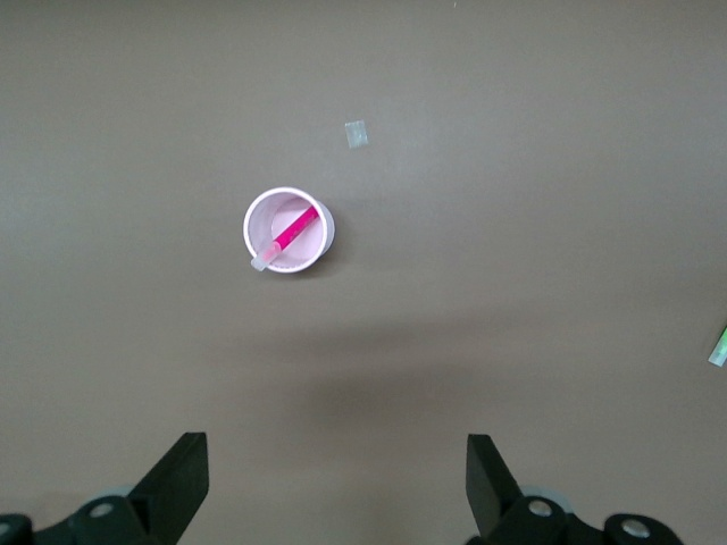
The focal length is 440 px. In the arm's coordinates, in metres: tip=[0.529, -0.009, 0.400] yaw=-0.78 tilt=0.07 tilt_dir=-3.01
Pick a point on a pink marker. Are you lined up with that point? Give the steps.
Pink marker: pixel (264, 258)
Where the gripper would land: (373, 279)
Error right in the picture ≈ -0.114 m
Error up in the picture ≈ 0.039 m
Picture right, in the arm's axes = (cos(yaw), sin(yaw)) = (cos(-0.78), sin(-0.78)) = (0.711, -0.703)
Picture up, in the arm's axes = (-sin(yaw), cos(yaw)) = (0.703, 0.711)
Move = error right × picture right + error up × picture up = -0.114 × (0.711, -0.703) + 0.039 × (0.703, 0.711) = (-0.054, 0.108) m
Goal = tip + move = (0.529, -0.009) + (-0.054, 0.108) = (0.475, 0.099) m
Length of the move = √((-0.054)² + 0.108²) = 0.121 m
Lined up (within 0.02 m)? 0.121 ≥ 0.02, so no
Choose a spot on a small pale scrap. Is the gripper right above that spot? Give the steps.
Small pale scrap: pixel (357, 135)
Where the gripper would land: (373, 279)
Error right in the picture ≈ -0.017 m
Error up in the picture ≈ 0.181 m
Picture right, in the arm's axes = (cos(yaw), sin(yaw)) = (cos(-0.78), sin(-0.78)) = (0.711, -0.703)
Picture up, in the arm's axes = (-sin(yaw), cos(yaw)) = (0.703, 0.711)
Move = error right × picture right + error up × picture up = -0.017 × (0.711, -0.703) + 0.181 × (0.703, 0.711) = (0.115, 0.141) m
Goal = tip + move = (0.529, -0.009) + (0.115, 0.141) = (0.644, 0.132) m
Length of the move = √(0.115² + 0.141²) = 0.182 m
Lined up (within 0.02 m)? 0.182 ≥ 0.02, so no
